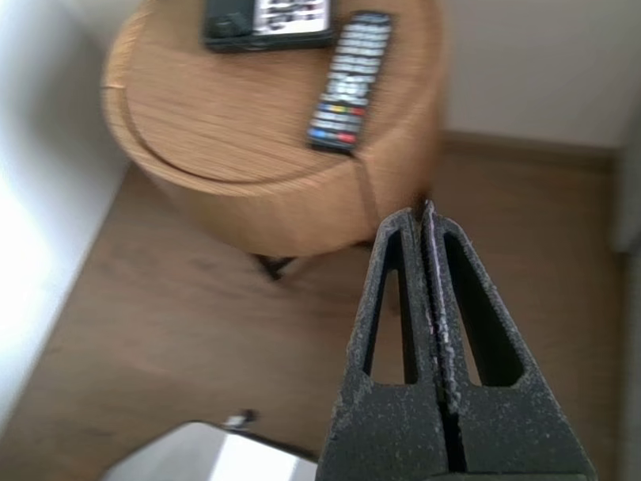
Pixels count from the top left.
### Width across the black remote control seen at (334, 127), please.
5.0 centimetres.

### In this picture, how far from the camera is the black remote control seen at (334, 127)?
51.2 centimetres.

